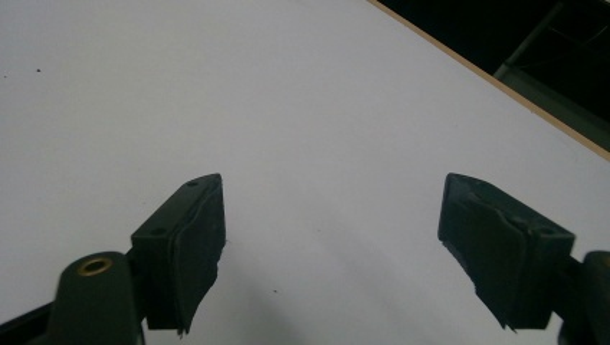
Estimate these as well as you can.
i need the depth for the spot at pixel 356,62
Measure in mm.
Around 316 mm
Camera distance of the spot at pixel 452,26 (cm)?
Around 160.6 cm
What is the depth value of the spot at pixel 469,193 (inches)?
Around 3.3 in
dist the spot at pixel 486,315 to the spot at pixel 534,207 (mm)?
Around 123 mm
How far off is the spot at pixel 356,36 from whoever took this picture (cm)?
Around 36.1 cm
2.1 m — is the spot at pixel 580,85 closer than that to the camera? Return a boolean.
True
